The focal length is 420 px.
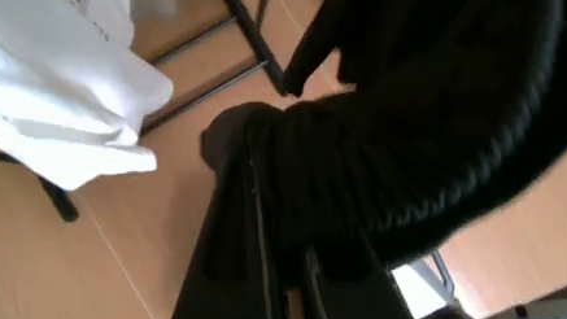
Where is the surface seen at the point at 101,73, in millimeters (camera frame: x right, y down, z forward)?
(-235, -112, 532)

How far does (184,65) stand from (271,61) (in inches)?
10.24

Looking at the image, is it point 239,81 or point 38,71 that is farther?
point 239,81

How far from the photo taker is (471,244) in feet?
4.404

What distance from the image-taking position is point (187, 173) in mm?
1247

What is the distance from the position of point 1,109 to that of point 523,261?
146.8 centimetres

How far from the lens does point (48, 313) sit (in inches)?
45.75

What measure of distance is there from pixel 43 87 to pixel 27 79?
1.9cm

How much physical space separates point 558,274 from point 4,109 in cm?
155.5

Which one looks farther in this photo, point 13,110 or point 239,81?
point 239,81

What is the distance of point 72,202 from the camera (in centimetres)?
119.4

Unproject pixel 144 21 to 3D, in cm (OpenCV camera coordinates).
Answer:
(-41.8, -41.7, 125.1)

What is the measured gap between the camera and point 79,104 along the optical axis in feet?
1.273

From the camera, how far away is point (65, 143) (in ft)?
1.110

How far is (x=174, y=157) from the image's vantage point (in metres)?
1.246

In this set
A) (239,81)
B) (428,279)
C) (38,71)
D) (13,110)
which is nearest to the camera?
(13,110)

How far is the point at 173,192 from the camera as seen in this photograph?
1.237 metres

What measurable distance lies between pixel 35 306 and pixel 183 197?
0.540 m

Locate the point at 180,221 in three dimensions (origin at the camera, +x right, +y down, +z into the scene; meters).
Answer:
(-0.305, 0.183, 1.233)

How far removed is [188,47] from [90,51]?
811mm

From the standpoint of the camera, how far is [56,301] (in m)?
1.168

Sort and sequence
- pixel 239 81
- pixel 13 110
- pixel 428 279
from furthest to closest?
pixel 239 81 > pixel 428 279 > pixel 13 110
